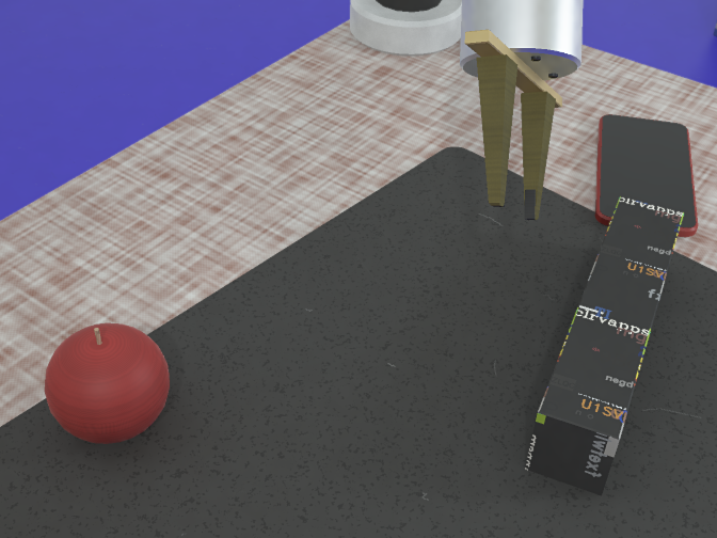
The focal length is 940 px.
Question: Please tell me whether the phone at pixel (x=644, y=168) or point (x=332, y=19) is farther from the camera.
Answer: point (x=332, y=19)

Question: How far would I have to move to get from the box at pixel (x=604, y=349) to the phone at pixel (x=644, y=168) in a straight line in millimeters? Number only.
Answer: 258

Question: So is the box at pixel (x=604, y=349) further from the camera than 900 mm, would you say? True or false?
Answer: false

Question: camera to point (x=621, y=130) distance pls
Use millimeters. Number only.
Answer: 771

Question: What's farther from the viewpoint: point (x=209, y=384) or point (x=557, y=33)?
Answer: point (x=209, y=384)

